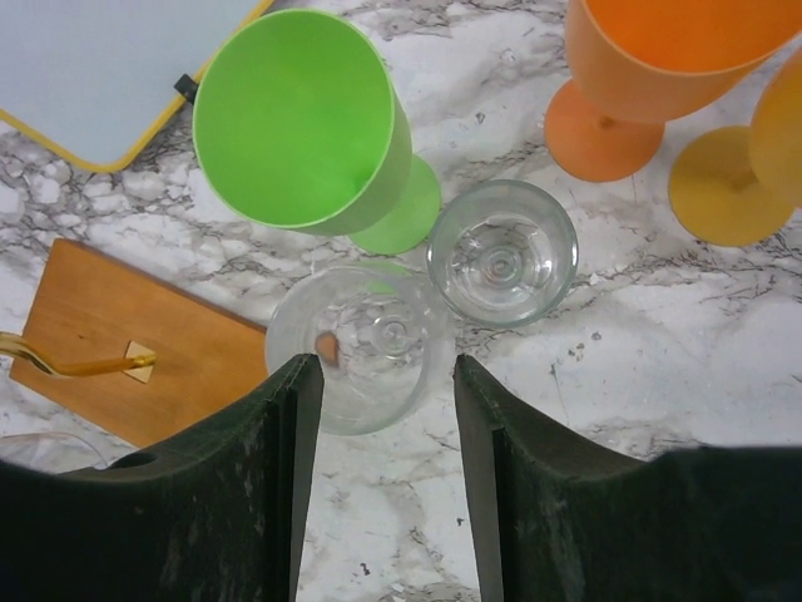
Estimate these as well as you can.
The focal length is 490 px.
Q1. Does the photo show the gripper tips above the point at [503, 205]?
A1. No.

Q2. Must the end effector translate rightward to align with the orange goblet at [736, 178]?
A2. yes

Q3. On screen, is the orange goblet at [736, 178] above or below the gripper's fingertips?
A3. The orange goblet at [736, 178] appears above the gripper's fingertips in the shot.

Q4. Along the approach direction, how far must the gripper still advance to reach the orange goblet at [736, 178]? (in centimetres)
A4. It's 17.1 cm.

